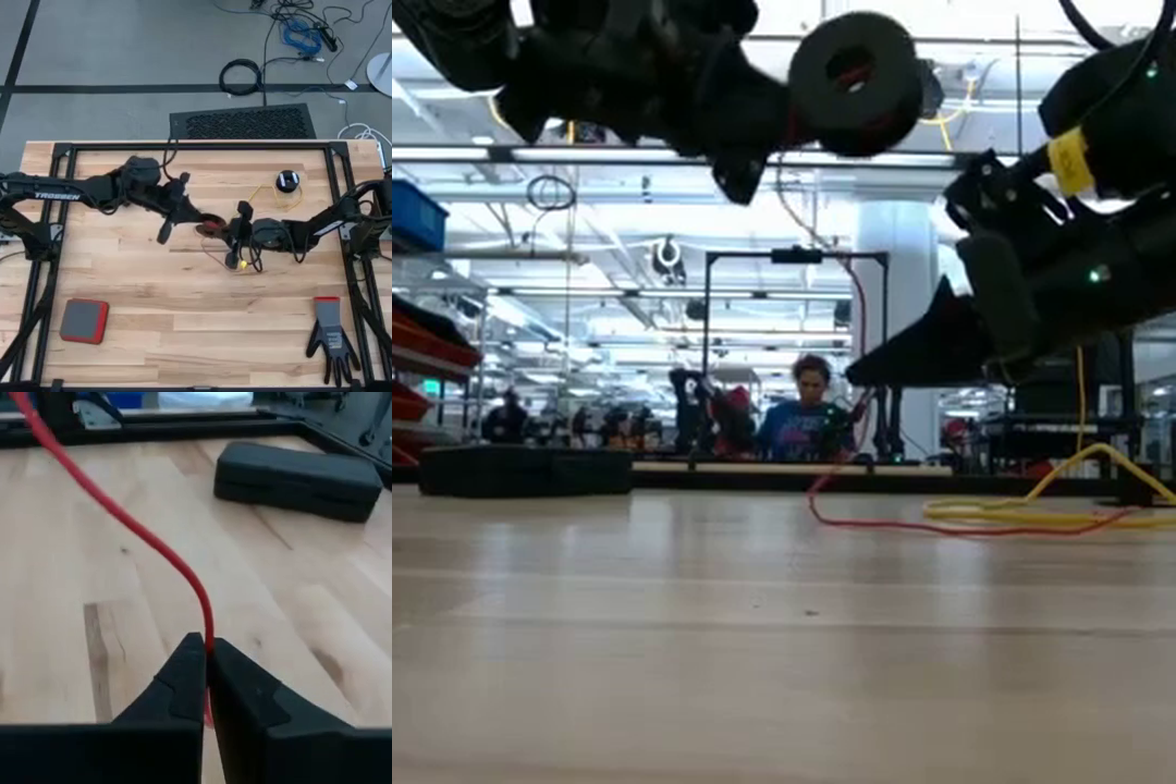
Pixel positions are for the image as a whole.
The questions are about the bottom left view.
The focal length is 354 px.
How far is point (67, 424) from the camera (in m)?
0.47
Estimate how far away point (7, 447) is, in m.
0.46
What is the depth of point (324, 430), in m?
0.52
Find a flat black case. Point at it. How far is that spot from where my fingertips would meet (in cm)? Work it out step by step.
Where the fingertips would meet: at (208, 650), depth ≈ 10.9 cm
Flat black case: at (297, 480), depth ≈ 33.9 cm
Ahead = object depth − fingertip depth = 33.9 − 10.9 = 23.0 cm
Right of the fingertips ≈ 10.9 cm
Down from the fingertips ≈ -12.4 cm
Total distance = √(ahead² + right² + down²) = √(23.0² + 10.9² + (-12.4)²) = 28.3 cm
